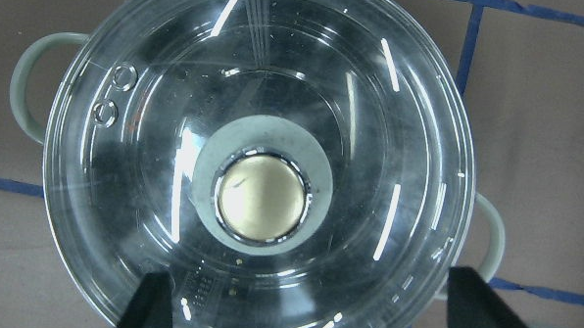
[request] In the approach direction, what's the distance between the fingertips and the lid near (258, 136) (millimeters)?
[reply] around 61 mm
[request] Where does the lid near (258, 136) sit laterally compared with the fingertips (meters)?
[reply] left 0.019 m
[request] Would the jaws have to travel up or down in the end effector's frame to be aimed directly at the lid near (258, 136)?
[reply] up
